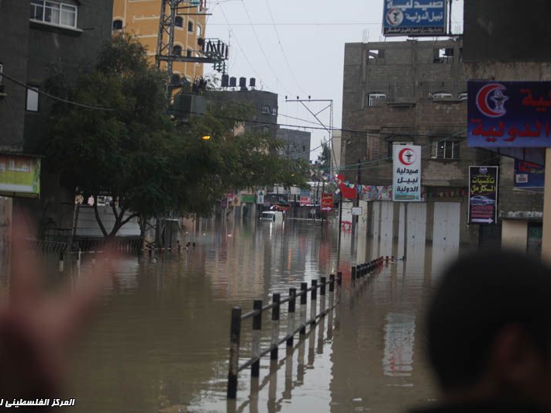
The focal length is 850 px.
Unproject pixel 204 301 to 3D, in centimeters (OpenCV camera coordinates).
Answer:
(-155, 208, 1846)

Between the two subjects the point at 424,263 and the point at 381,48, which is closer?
the point at 424,263

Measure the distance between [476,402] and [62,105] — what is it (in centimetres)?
3262

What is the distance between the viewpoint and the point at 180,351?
12.0 m

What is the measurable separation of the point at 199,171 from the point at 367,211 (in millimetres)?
36870

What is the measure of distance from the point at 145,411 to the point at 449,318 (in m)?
7.20

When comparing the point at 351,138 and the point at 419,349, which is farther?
the point at 351,138

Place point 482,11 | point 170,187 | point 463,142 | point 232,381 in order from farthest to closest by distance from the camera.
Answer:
point 463,142 → point 170,187 → point 482,11 → point 232,381

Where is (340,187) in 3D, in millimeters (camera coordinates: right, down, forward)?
(3815, -1136, 49616)

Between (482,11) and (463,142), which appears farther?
(463,142)

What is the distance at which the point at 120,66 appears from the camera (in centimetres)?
3501

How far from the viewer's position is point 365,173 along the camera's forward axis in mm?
53331

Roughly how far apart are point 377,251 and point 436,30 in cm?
1833

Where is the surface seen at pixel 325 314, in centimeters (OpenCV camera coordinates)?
(98, 210, 1647)

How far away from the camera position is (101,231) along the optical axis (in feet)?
123

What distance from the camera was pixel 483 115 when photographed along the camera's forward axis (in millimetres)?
13508

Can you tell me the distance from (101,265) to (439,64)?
6118 cm

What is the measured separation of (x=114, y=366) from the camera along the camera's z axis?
1069 cm

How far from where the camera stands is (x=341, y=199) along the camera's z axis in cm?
5315

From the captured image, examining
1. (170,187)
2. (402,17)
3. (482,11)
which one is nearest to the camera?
(482,11)

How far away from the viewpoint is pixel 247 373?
1056 centimetres

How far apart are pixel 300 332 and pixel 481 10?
19.1ft

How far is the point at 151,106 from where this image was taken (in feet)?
111
